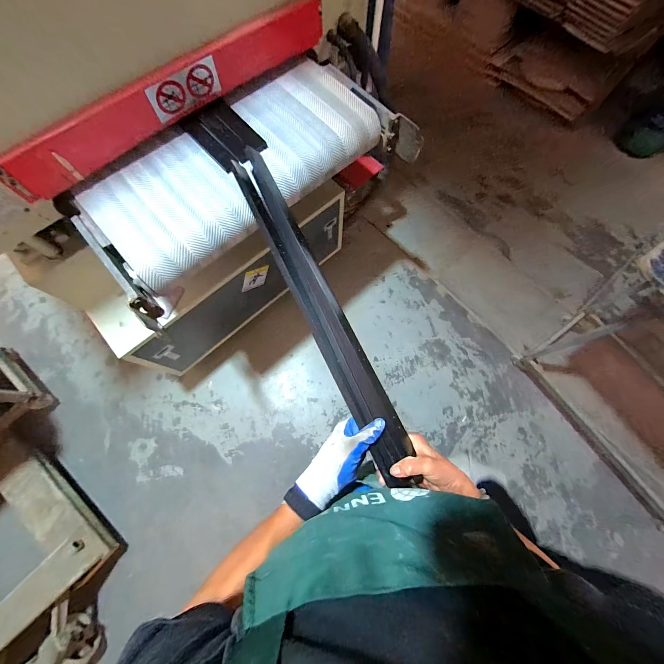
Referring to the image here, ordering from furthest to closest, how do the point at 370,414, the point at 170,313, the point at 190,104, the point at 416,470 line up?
the point at 170,313 → the point at 190,104 → the point at 370,414 → the point at 416,470

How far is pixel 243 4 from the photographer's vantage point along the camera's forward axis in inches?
33.54

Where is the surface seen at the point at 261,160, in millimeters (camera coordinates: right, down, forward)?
(-157, -378, 629)

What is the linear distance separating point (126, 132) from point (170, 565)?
1.804m

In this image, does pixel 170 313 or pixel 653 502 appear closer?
pixel 170 313

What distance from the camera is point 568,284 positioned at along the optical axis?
5.718 feet

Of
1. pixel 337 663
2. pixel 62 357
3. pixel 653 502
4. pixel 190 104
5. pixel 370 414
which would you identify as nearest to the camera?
pixel 337 663

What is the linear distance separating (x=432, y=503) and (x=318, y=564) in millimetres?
144

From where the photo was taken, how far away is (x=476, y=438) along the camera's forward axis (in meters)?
1.437

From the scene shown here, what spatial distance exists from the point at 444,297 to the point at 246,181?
1.391m

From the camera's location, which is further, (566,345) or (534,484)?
(566,345)

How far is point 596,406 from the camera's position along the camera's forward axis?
1470 millimetres

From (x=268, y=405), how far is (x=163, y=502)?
0.711 metres

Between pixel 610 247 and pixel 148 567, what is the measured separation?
333.1 cm

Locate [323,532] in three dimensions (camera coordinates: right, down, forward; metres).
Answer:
(-0.009, 0.202, 0.287)

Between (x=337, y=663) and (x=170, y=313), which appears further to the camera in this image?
(x=170, y=313)

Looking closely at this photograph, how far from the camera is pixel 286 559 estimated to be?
26.7cm

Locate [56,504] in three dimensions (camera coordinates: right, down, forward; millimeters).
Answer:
(-1278, 800, 1320)

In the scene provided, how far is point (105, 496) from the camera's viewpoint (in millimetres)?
1426

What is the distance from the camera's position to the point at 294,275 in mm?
578

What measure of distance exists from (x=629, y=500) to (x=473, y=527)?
176.1cm

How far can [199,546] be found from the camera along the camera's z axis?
4.573 ft

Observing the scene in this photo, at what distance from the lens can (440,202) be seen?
1.848 meters
